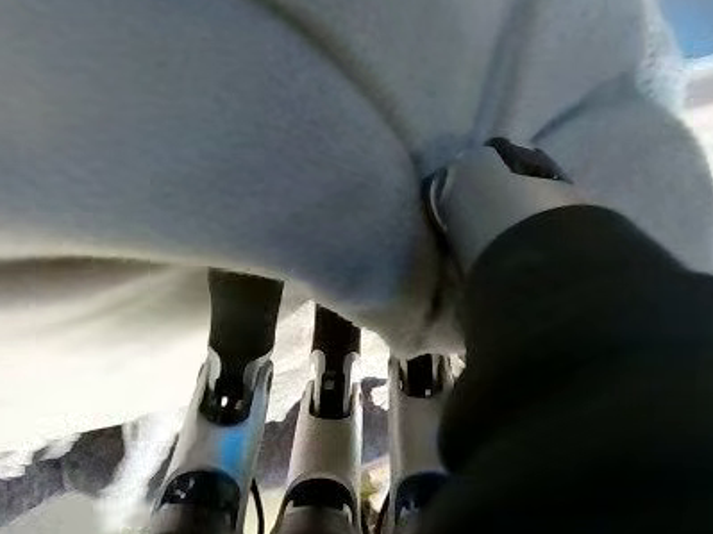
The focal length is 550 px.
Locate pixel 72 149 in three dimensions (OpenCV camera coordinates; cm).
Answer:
(-3.8, -1.6, 7.4)

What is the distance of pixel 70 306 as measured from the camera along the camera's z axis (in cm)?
10.4

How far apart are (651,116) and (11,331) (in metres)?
0.130

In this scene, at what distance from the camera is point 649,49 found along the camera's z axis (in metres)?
0.107

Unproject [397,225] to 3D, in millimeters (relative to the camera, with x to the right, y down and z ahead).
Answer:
(7, -7, 89)

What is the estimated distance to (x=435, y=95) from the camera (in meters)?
0.091

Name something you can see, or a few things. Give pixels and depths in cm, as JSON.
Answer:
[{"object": "cushion", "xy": [129, 45], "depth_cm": 7.1}]

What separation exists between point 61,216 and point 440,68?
6.2 centimetres

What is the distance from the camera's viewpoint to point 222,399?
0.367 ft

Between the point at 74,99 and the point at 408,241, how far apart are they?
5.2 centimetres

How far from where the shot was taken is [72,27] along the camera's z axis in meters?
0.069

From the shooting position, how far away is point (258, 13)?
74mm

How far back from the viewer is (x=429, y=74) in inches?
3.53

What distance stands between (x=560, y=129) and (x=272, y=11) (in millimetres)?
59

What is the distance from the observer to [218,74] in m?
0.074
